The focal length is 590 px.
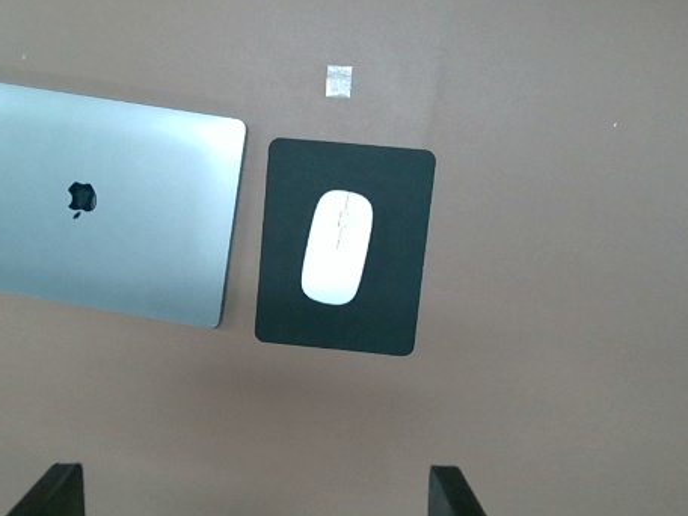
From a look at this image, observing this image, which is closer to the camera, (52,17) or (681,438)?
(52,17)

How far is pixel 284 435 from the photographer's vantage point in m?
0.613

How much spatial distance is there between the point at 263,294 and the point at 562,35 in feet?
1.237

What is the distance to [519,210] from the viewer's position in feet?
1.917

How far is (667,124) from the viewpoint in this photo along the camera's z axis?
1.886 feet

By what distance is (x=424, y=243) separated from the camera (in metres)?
0.586

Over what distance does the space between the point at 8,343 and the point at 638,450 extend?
66.8 cm

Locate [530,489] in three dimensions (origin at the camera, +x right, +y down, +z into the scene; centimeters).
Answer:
(19.4, 24.2, 62.6)

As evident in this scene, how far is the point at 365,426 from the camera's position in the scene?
61.3 centimetres

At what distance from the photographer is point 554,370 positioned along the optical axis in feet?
1.996

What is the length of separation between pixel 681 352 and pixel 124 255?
1.851ft

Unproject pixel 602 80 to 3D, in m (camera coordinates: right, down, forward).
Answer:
(0.241, -0.166, 0.568)

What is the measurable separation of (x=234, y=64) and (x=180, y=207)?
14.9 centimetres

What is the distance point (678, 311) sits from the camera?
23.68 inches

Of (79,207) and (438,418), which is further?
(438,418)

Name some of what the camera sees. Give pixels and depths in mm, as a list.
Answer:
- mouse [337, 248]: 585 mm

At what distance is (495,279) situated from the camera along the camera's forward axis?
1.948ft

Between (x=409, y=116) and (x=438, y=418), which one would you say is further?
(x=438, y=418)
